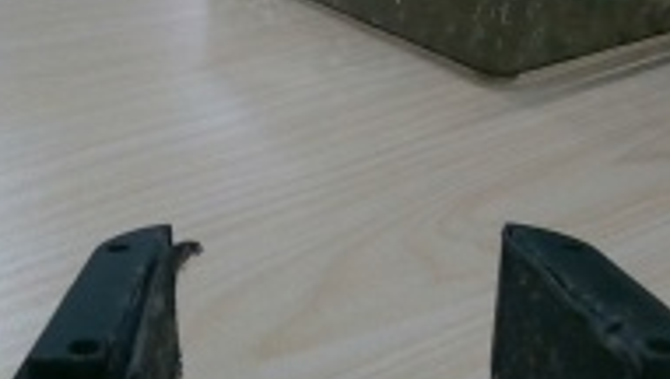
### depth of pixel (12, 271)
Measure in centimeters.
21

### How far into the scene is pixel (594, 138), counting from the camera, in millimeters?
296

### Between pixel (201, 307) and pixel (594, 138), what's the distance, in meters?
0.17

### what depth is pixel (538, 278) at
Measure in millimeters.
91

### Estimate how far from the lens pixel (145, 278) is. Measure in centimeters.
9

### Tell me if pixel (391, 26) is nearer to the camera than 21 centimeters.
no

